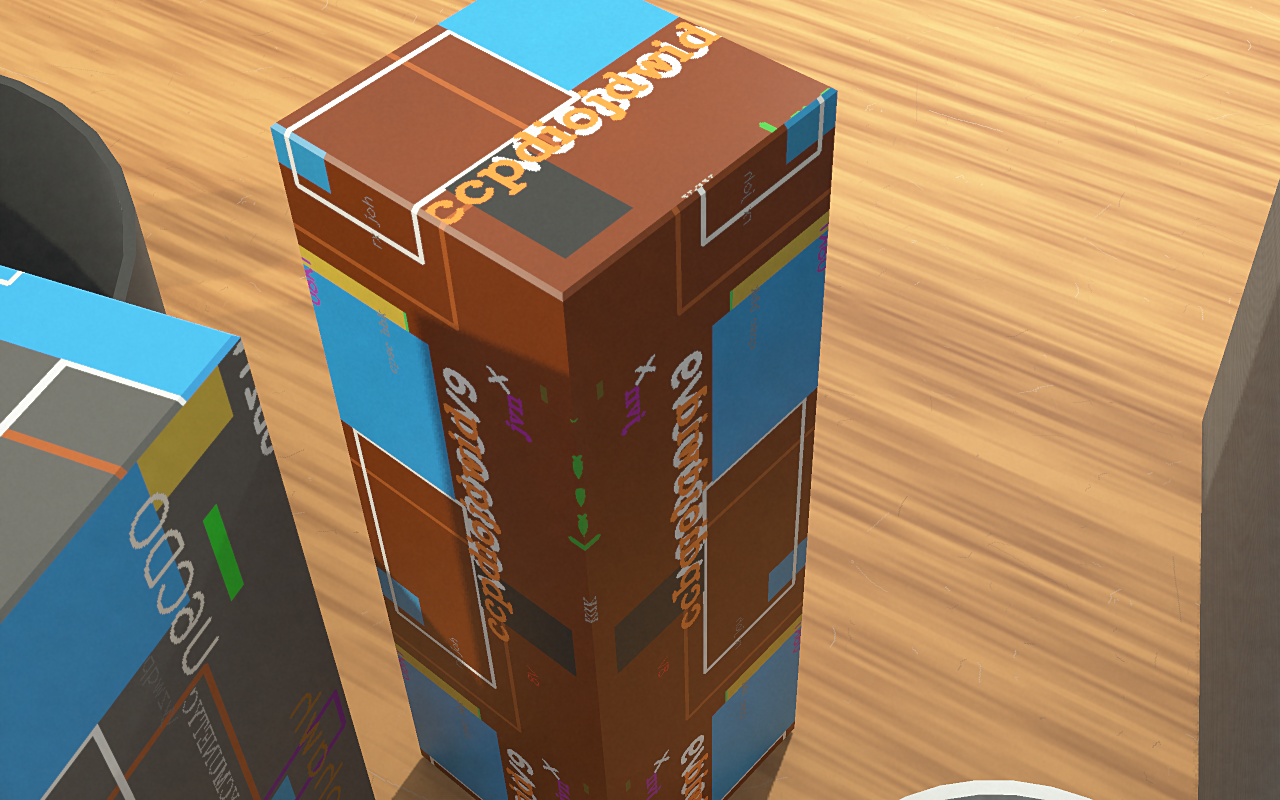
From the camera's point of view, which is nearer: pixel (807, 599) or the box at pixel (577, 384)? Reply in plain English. Comparing pixel (807, 599) and the box at pixel (577, 384), the smaller distance from the camera belongs to the box at pixel (577, 384).
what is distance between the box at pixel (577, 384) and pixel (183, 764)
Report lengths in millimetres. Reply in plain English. The estimated distance from pixel (183, 764) to the box at pixel (577, 384) is 84 mm.
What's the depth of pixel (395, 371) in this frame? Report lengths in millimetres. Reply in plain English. The picture puts pixel (395, 371) at a depth of 295 mm.
